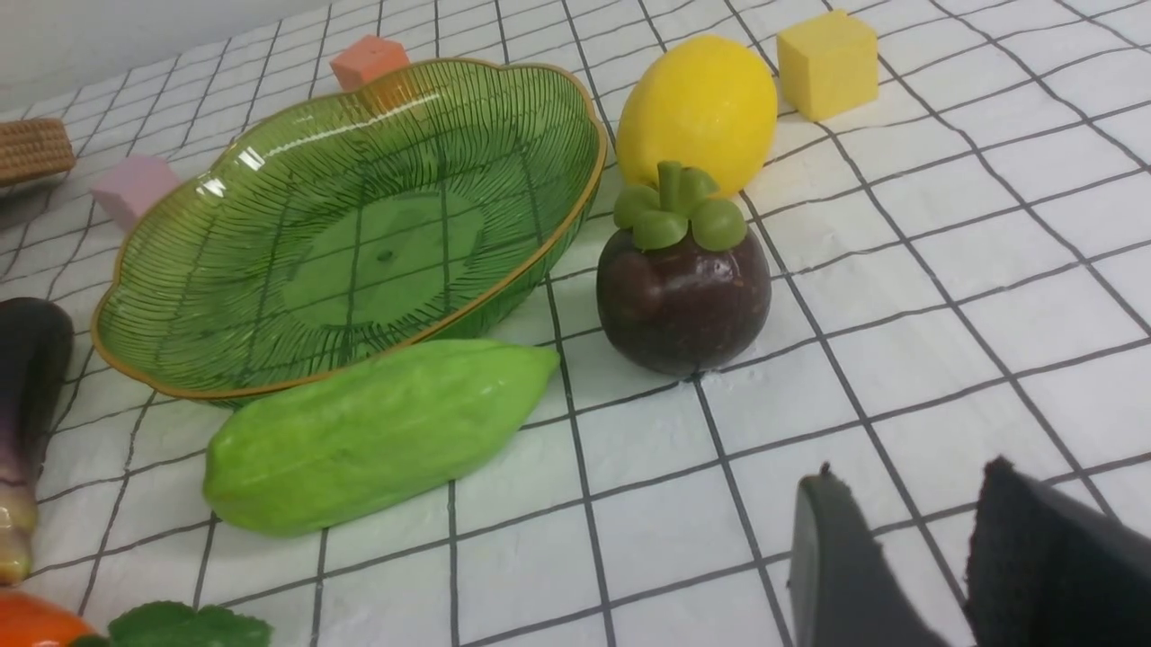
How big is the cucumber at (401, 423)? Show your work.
Physical size ≈ 12.6 cm
Endpoints: (204, 497), (556, 367)
Size in the image = √((556 − 204)² + (497 − 367)²) = 375 px
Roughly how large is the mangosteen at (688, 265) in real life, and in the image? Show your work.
Physical size ≈ 6.7 cm
Endpoints: (658, 372), (713, 182)
Size in the image = √((713 − 658)² + (372 − 182)²) = 198 px
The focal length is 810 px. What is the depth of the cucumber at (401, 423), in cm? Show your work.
Depth = focal length × physical size / size in the image = 810 × 12.6 / 375 = 27.2 cm
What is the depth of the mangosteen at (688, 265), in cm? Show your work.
Depth = focal length × physical size / size in the image = 810 × 6.7 / 198 = 27.4 cm
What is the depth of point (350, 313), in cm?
38.0
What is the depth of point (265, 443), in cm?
27.0
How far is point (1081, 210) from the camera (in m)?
0.298
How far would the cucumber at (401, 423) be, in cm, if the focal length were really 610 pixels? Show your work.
Depth = focal length × physical size / size in the image = 610 × 12.6 / 375 = 20.5 cm
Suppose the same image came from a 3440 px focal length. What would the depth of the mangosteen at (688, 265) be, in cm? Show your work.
Depth = focal length × physical size / size in the image = 3440 × 6.7 / 198 = 116.4 cm
